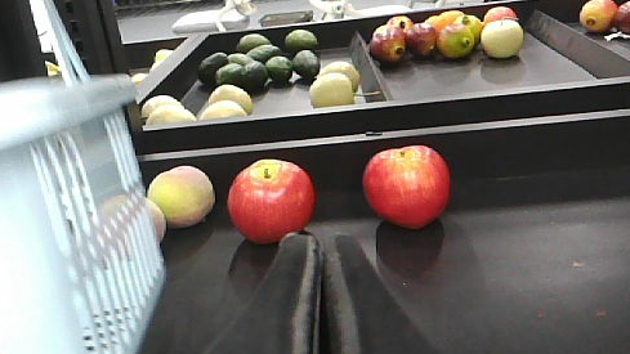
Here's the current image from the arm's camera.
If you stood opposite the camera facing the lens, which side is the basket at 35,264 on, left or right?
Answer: right
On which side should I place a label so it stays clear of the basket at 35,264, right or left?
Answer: right
